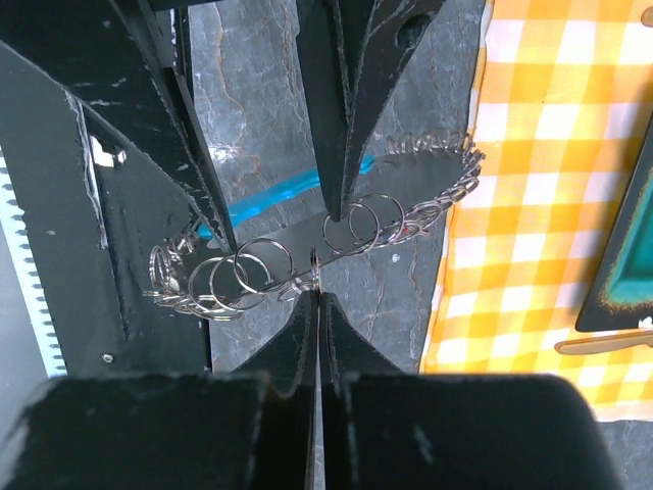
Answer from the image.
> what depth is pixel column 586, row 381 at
0.403 m
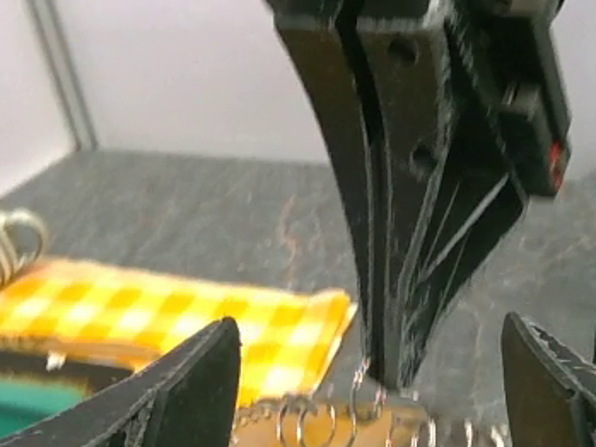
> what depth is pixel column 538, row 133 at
0.198 m
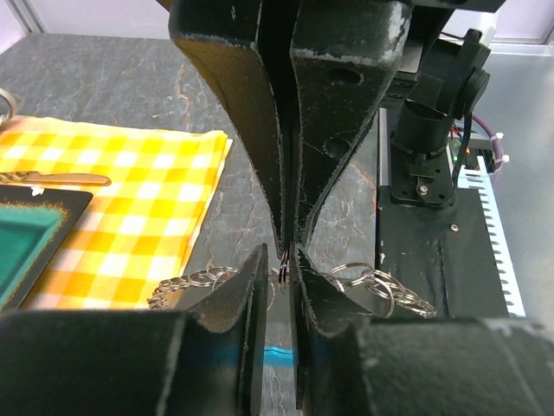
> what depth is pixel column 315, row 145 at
0.105 m
